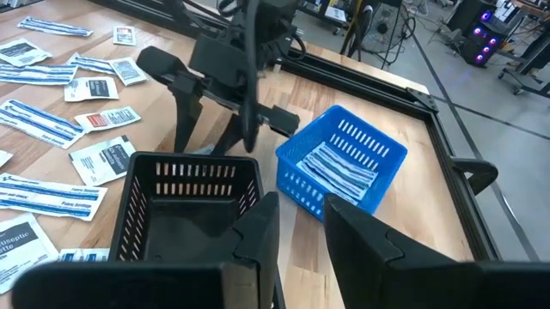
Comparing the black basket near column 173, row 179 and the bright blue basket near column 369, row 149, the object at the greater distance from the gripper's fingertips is the bright blue basket.
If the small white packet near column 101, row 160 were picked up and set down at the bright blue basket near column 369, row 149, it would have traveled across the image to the right.
